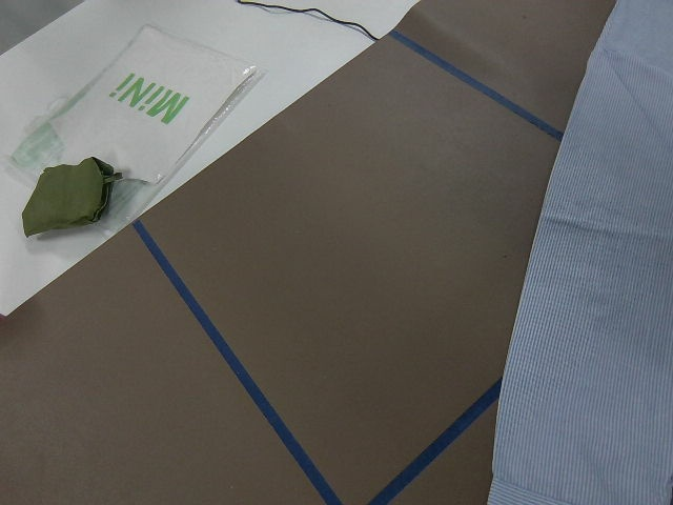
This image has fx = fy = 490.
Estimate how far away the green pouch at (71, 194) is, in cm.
73.2
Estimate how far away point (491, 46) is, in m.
0.589
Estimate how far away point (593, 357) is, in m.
0.403
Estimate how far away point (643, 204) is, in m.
0.458
